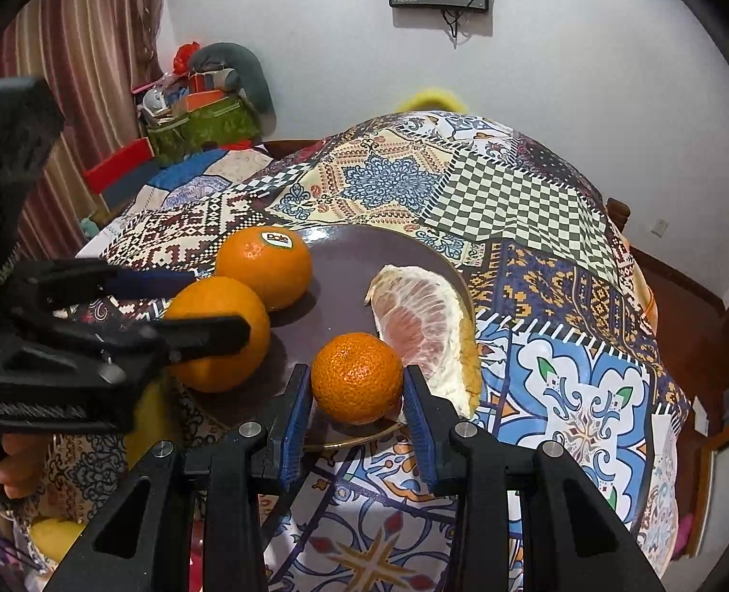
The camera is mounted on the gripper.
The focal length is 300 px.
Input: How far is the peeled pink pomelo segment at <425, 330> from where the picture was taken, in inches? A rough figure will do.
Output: 6 inches.
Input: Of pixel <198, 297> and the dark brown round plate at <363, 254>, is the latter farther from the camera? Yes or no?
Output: Yes.
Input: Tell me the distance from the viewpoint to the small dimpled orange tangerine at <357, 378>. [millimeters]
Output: It's roughly 105 millimeters from the lens.
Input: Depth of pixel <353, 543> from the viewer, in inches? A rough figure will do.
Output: 4 inches, roughly.
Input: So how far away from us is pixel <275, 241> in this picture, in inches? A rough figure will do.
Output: Looks like 7 inches.
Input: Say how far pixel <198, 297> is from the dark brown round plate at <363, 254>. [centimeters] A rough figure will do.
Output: Somewhere around 14 centimeters.
